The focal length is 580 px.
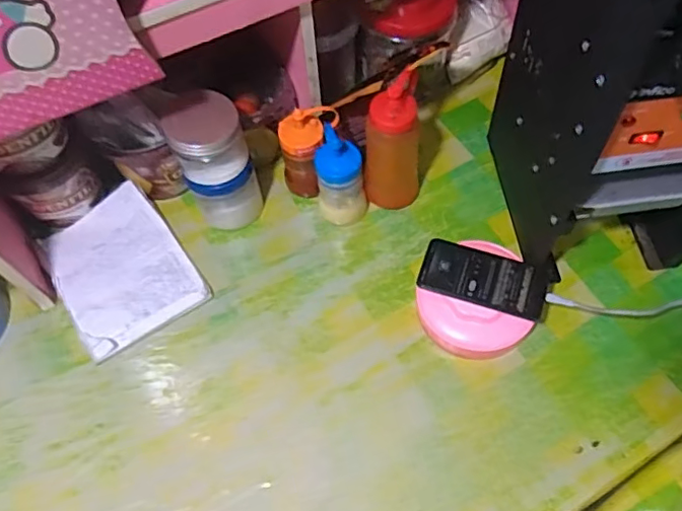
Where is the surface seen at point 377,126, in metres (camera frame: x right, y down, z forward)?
(0.045, -0.161, 0.722)

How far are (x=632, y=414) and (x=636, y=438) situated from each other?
28 mm

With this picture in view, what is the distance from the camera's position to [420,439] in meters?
0.67

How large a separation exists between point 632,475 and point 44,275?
30.85 inches

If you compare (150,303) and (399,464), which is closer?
(399,464)

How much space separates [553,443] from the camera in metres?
0.66

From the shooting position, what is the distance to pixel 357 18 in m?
0.79

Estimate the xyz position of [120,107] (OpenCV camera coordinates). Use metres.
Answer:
(-0.267, -0.179, 0.728)

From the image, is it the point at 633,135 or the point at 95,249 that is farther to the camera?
the point at 95,249

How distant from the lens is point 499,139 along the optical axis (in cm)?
82.0

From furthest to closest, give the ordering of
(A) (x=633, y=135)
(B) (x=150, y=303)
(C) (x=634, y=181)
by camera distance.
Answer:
(B) (x=150, y=303) → (C) (x=634, y=181) → (A) (x=633, y=135)

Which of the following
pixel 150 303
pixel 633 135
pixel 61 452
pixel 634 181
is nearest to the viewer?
pixel 633 135

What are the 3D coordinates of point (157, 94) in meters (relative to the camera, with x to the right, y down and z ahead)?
(-0.218, -0.193, 0.715)

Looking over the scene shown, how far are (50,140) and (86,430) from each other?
1.134 feet

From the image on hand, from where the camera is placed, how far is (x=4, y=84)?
0.53m

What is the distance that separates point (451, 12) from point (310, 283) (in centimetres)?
43.8

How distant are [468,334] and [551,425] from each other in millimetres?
143

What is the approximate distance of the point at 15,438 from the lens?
0.71 meters

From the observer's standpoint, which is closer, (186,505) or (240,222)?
(186,505)

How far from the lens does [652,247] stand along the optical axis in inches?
29.99

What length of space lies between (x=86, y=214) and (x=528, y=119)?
2.027 feet

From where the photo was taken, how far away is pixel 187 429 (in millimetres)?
705

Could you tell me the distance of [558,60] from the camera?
2.015 ft
